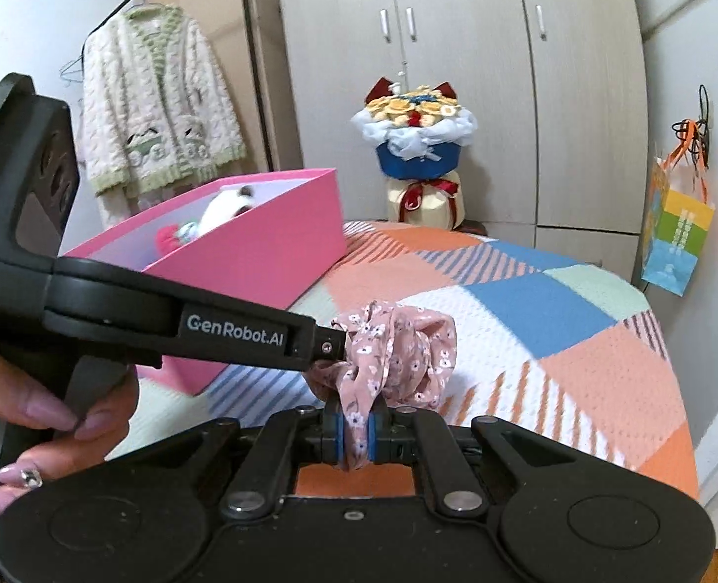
The distance from the camera to the open pink box located at (259, 249) exceeds that to the pink floral cloth located at (397, 352) by 16.1 cm.
The z-distance from the camera to the knitted cardigan located at (155, 106) is 91.3 cm.
From where the picture was taken, the surface at (166, 423) is about 23.6 cm away.
The estimated depth of the flower bouquet located at (414, 155) from the camera is 75.0 cm.
Looking through the camera, the surface at (95, 565) is about 3.0 cm away.
From the camera's viewpoint, the closer of the surface at (167, 187) and the surface at (162, 209) is the surface at (162, 209).
The surface at (433, 363) sits 16.9 cm from the camera.
distance from the surface at (162, 209) to the surface at (166, 423) is roughly 30.4 cm
